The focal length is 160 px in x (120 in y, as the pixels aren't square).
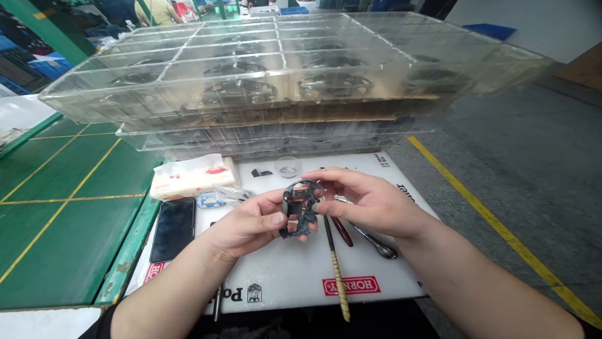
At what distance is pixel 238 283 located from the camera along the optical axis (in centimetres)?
24.9

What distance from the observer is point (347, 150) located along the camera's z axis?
475 millimetres

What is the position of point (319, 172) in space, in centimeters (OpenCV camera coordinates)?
(2.2, 0.5, 20.6)

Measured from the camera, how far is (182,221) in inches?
11.74

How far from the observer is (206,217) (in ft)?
1.054

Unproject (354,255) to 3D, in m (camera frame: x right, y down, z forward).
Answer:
(0.094, 0.204, 0.296)

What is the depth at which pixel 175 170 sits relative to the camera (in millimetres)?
309

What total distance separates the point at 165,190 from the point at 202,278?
0.767 feet

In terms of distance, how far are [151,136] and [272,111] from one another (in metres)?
0.248

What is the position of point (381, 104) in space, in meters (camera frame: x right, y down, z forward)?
(0.120, -0.129, 0.269)

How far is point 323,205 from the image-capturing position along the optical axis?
7.43 inches

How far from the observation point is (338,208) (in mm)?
191

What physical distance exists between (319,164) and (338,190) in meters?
0.173

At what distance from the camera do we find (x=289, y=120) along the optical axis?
0.867ft

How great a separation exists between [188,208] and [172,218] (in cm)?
4.0

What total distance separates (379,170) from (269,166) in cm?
28.0

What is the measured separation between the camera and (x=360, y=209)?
19.0 cm

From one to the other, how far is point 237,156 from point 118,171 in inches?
15.31
